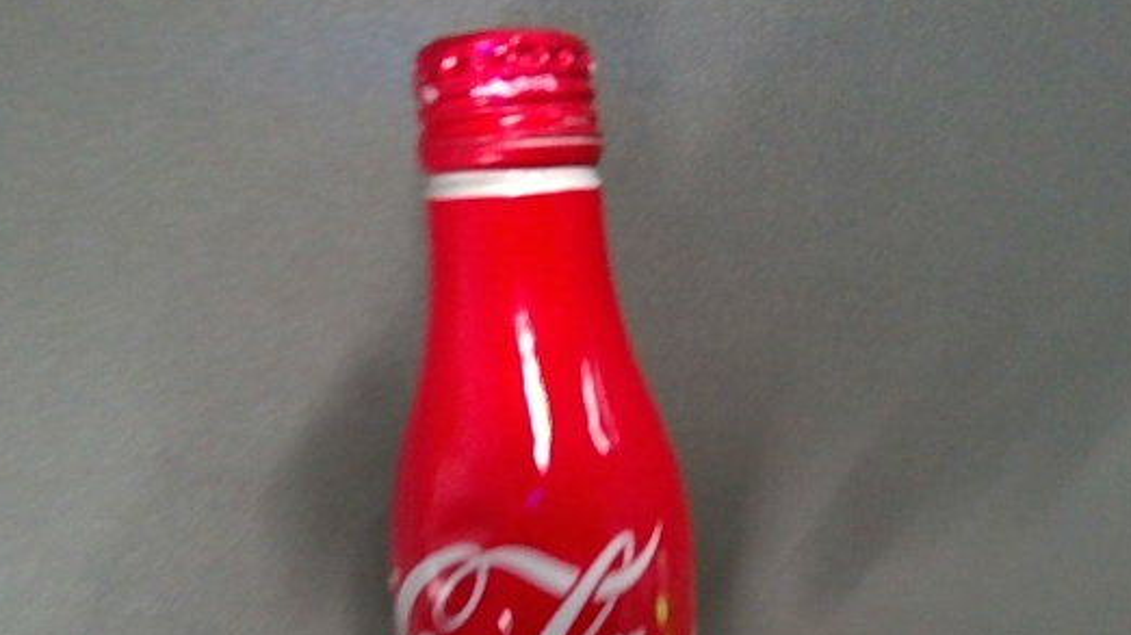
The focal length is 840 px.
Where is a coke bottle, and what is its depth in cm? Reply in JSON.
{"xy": [534, 571], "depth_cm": 10.9}
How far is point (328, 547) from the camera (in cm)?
16.1
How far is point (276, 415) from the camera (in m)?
0.154
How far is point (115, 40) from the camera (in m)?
0.135
